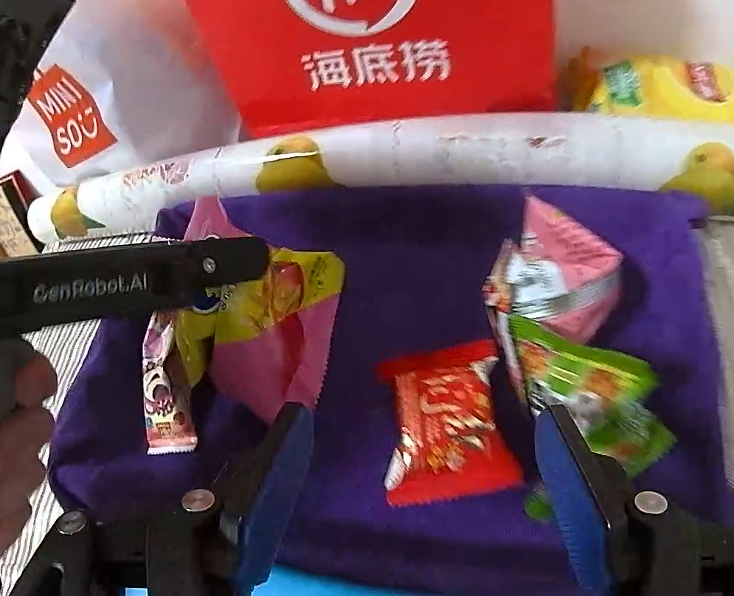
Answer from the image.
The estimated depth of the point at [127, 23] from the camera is 25 cm.
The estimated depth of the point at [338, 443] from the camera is 21 cm.
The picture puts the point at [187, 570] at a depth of 6 cm.
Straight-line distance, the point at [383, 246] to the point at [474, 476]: 15 cm.
